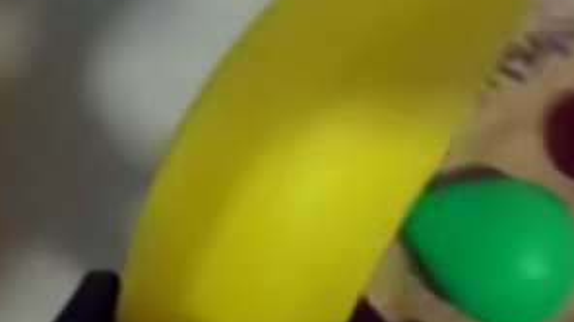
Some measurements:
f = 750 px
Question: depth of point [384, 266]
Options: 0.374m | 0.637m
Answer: 0.374m

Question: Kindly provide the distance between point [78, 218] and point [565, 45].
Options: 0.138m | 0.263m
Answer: 0.263m

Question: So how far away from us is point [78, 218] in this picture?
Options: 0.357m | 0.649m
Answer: 0.357m

